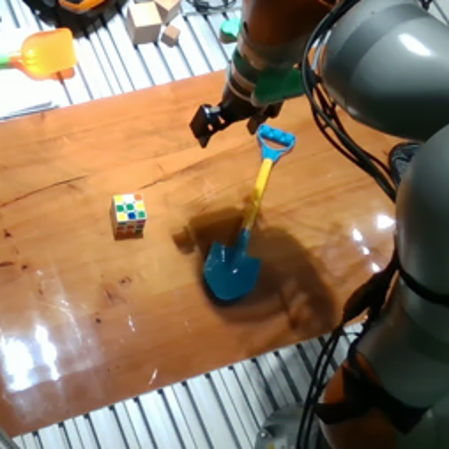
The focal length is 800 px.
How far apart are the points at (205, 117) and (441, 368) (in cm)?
53.4
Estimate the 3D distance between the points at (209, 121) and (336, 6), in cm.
30.0
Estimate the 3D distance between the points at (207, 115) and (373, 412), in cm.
51.6
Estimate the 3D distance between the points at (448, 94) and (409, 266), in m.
0.18
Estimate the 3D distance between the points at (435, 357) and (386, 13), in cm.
37.2
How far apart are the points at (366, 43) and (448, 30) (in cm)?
8.1
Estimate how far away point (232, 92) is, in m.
1.20
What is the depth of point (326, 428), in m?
0.98
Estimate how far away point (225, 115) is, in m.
1.24
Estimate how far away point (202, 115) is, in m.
1.25
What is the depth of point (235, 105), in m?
1.21
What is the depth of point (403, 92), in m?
0.82
